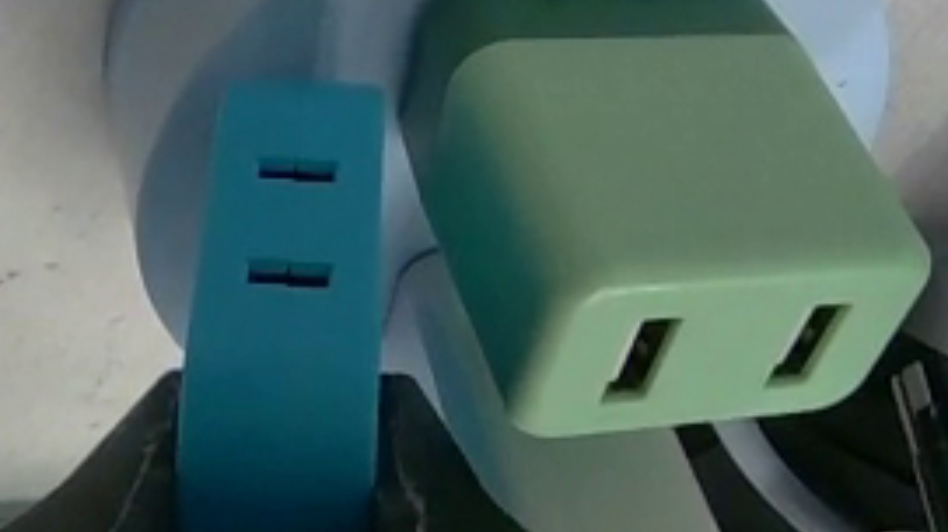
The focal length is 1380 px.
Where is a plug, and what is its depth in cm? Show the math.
Position in the image: (669, 225)
Edges: (453, 271), (839, 116)
Span in the image = sqrt((839 - 453)^2 + (271 - 116)^2) = 416 px
Actual span: about 4.5 cm
Depth = focal length * actual span / span in the image = 1380 * 4.5 / 416 = 14.9 cm
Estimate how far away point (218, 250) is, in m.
0.122
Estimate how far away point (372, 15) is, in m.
0.159
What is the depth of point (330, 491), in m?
0.113
